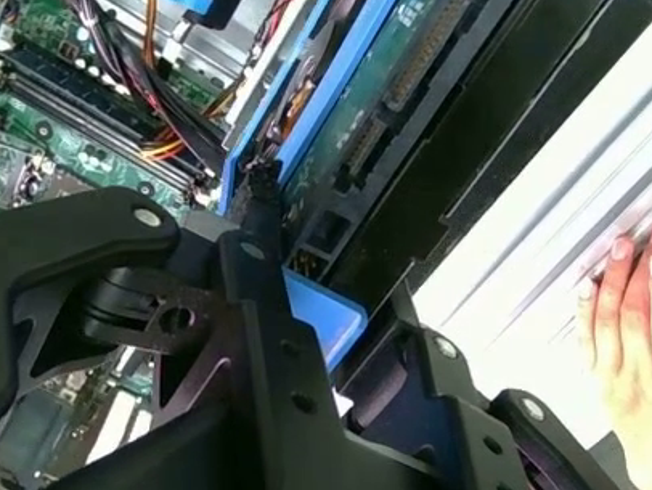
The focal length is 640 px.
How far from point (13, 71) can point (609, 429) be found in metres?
0.515

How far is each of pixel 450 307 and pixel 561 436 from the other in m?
0.368

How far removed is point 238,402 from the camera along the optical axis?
0.265 feet

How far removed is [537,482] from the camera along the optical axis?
0.355 ft

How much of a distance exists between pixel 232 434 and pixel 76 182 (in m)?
0.378

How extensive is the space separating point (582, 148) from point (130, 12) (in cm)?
29.4

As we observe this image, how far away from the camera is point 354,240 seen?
13.0cm

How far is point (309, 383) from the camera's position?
0.280 ft

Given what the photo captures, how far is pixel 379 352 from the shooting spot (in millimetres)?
131

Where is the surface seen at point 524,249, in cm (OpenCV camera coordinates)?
(13.6, 0.4, 45.7)

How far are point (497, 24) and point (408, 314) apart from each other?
0.057m

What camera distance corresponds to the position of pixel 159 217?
0.107 meters

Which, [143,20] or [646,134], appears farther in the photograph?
[646,134]

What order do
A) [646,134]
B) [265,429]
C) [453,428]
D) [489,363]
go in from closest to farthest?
[265,429]
[453,428]
[646,134]
[489,363]

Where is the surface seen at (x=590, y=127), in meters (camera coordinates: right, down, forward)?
(0.164, -0.073, 0.419)

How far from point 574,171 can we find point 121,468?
0.414m

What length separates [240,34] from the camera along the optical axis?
392 mm

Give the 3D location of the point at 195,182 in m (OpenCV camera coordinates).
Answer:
(-0.084, -0.040, 0.407)

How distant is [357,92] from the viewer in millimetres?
127

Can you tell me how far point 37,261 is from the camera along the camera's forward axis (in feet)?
0.270

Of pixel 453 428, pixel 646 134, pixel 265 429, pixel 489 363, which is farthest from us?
pixel 489 363

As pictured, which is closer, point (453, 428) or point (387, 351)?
point (453, 428)
